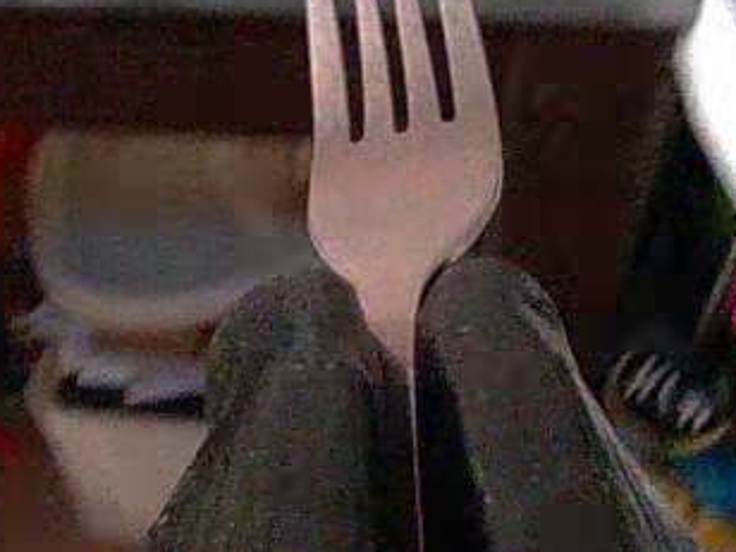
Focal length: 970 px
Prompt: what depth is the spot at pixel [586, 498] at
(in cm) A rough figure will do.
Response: Roughly 6 cm from the viewpoint.

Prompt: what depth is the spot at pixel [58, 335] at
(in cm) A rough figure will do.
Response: Roughly 88 cm from the viewpoint.

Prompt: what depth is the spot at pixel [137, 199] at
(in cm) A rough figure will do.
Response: Roughly 98 cm from the viewpoint.

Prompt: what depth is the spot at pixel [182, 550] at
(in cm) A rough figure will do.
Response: Roughly 6 cm from the viewpoint.

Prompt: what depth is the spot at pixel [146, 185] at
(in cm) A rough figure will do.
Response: Roughly 100 cm from the viewpoint.

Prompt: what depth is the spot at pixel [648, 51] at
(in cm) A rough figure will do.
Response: Roughly 40 cm from the viewpoint.

